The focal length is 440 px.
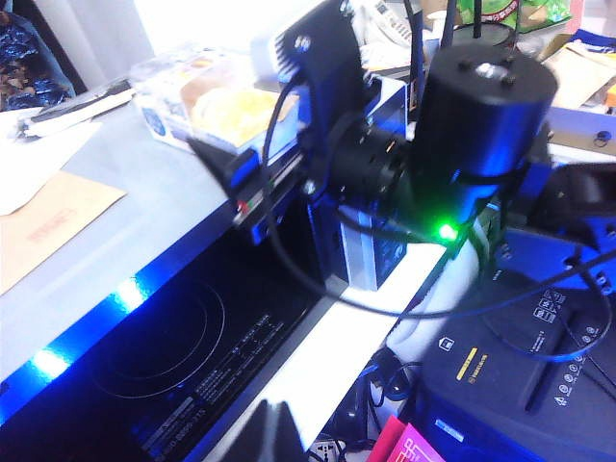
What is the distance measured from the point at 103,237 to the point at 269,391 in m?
0.263

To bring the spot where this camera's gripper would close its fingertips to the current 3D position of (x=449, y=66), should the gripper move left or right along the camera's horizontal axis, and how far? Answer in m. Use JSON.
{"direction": "right", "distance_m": 0.074}

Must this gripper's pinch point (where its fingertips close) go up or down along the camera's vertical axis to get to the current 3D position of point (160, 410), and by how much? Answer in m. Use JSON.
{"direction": "down", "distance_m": 0.143}

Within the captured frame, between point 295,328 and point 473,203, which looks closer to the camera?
point 473,203

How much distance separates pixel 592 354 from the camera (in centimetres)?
71.0

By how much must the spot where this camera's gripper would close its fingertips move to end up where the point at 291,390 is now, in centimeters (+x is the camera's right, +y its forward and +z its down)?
(-1.8, 38.9, 13.7)

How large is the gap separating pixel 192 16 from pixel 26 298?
55.4 cm

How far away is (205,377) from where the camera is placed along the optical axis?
0.464 m

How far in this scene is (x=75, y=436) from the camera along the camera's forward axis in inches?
17.06

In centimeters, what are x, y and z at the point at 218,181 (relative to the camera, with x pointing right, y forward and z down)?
(-6.2, 27.9, -3.2)

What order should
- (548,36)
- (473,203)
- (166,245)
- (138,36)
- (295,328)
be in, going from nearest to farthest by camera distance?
1. (473,203)
2. (166,245)
3. (295,328)
4. (138,36)
5. (548,36)

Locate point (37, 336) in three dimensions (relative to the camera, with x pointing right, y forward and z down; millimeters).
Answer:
(-163, 257, 61)

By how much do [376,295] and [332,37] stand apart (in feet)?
1.230

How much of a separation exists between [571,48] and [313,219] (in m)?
0.615

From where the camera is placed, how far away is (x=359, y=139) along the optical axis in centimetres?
27.2

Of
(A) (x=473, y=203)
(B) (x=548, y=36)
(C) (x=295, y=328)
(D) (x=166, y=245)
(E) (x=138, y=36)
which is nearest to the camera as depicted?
(A) (x=473, y=203)

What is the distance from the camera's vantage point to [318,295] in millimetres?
520

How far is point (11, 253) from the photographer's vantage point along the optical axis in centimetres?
30.7

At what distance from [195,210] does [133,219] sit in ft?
0.149

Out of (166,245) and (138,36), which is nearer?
(166,245)

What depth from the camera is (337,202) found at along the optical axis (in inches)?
11.70

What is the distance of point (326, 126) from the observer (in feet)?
0.849

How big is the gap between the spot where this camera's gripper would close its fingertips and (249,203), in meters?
0.184

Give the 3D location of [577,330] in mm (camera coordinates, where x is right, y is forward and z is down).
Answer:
(443, 746, 167)

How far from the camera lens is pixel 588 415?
0.648 metres

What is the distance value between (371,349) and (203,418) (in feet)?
0.658

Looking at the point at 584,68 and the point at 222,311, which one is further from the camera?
the point at 584,68
